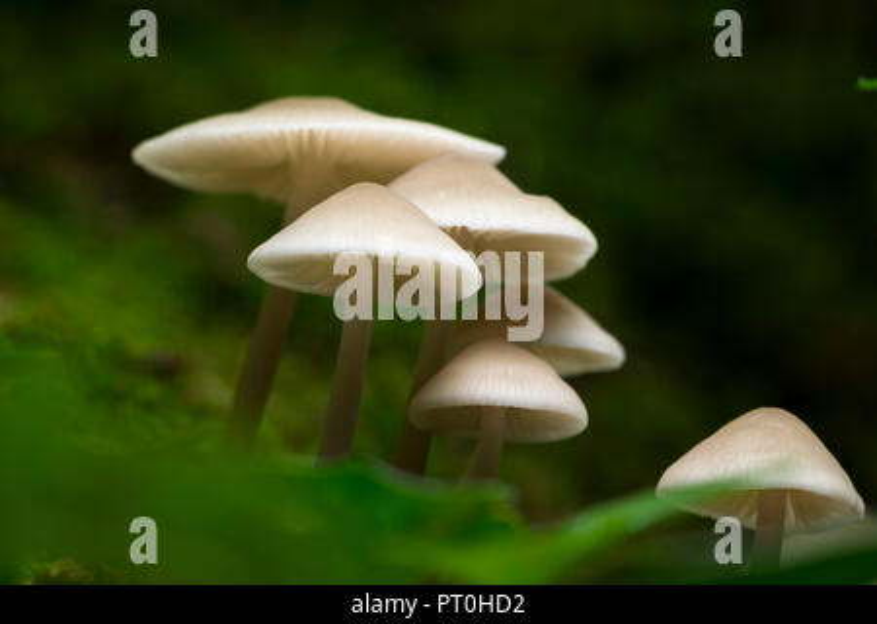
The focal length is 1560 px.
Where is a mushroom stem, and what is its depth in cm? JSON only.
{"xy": [267, 336], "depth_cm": 19.3}
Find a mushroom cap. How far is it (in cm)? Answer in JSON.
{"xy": [297, 149], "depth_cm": 19.9}
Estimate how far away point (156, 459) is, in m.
0.089
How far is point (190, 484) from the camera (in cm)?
8.9
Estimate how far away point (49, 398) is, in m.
0.088
